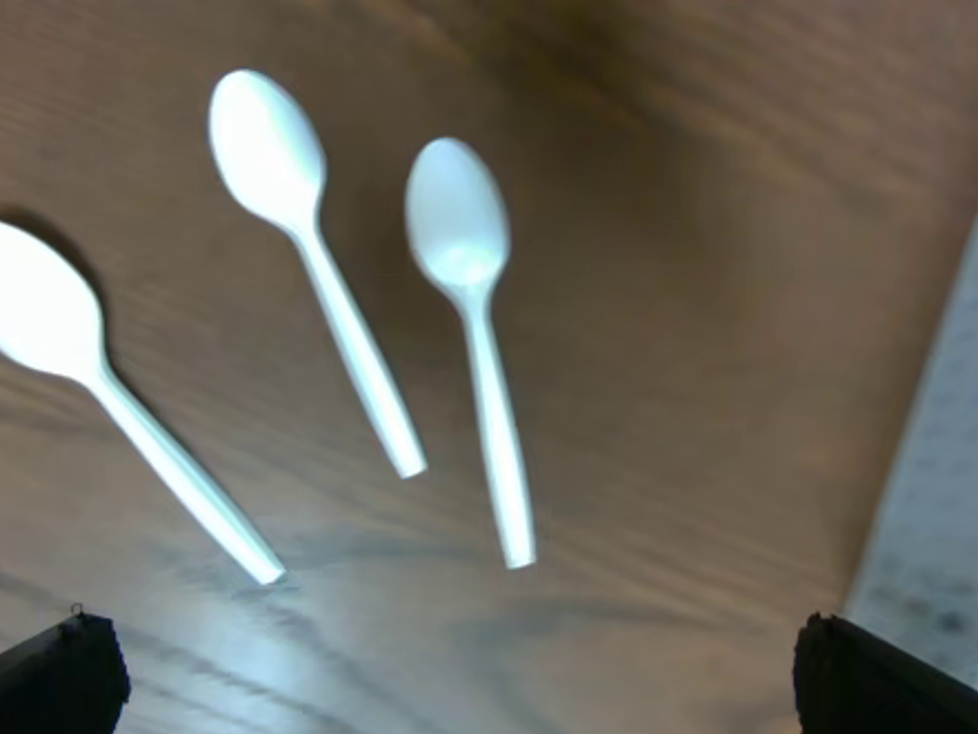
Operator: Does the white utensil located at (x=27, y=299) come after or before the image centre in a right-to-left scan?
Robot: after
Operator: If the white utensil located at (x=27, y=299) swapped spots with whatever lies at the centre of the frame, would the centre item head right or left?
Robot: left
